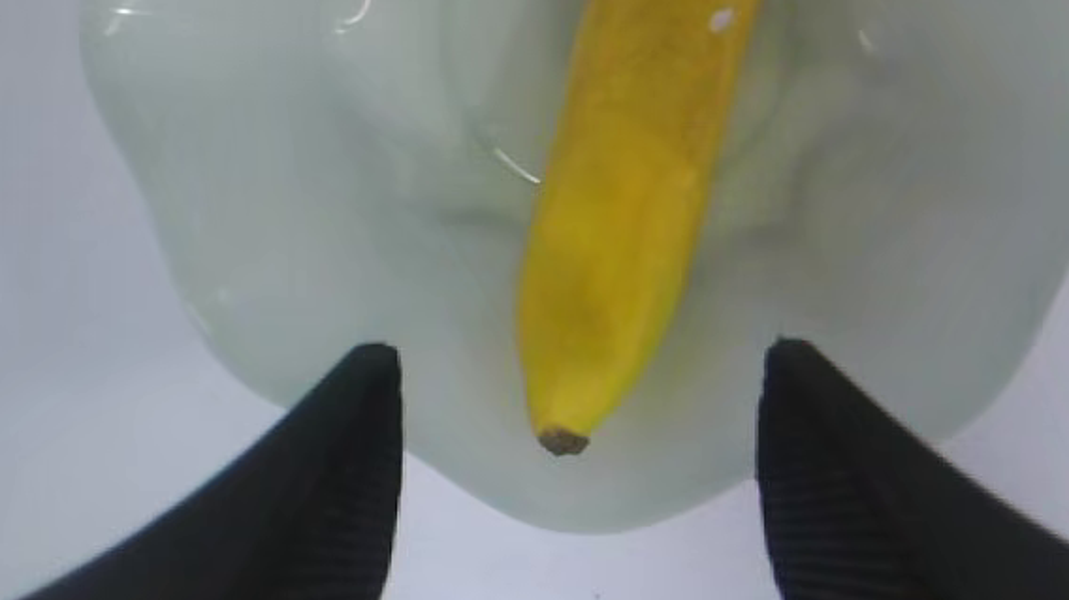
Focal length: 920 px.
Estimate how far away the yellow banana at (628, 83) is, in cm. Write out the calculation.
Physical span ≈ 3.4 cm
Endpoints: (571, 69), (729, 110)
Span in pixels = √((729 − 571)² + (110 − 69)²) = 163 px
Distance from the camera = focal length × physical span ÷ span in pixels = 920 × 3.4 ÷ 163 = 19.2 cm
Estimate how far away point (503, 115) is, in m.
0.231
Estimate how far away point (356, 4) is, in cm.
23.4
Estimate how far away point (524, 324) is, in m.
0.175
